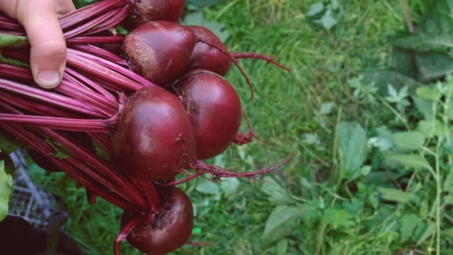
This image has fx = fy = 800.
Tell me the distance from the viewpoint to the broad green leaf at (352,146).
about 115.7 centimetres
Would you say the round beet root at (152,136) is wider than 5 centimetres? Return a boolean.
true
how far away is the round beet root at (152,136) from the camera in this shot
about 68.1 centimetres
